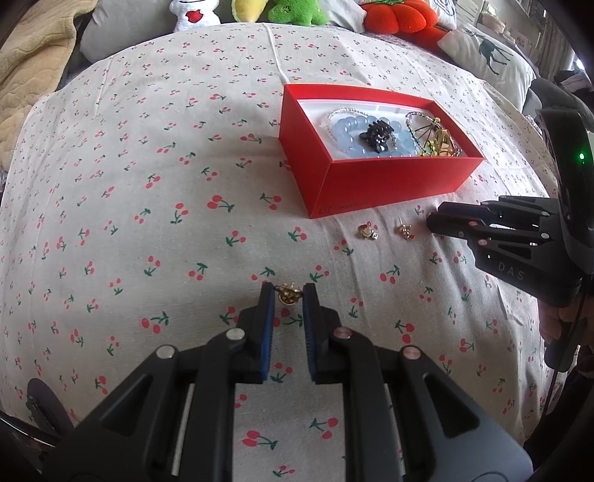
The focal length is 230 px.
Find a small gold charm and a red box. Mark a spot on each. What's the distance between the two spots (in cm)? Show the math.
Small gold charm: pixel (289, 295), depth ≈ 12.5 cm
Red box: pixel (333, 186), depth ≈ 13.2 cm
Difference in the image plane ≈ 6.8 cm
Depth difference = 13.2 − 12.5 = 0.7 cm
Straight-line distance = √(difference in the image plane² + depth difference²) = √(6.8² + 0.7²) = 6.8 cm
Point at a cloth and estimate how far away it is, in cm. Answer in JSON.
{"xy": [151, 203], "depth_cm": 14.7}
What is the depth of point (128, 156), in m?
0.172
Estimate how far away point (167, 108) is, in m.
0.203
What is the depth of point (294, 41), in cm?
28.5
